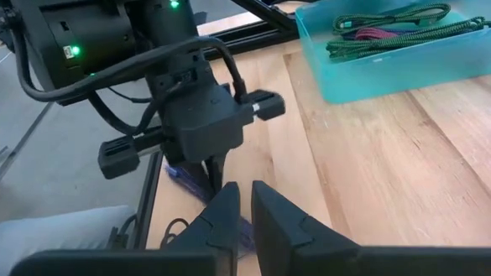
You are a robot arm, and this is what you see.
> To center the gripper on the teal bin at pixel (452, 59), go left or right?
Right
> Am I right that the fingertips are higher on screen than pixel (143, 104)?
No
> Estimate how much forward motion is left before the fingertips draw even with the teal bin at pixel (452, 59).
~23.2 centimetres
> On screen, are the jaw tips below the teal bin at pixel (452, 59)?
Yes
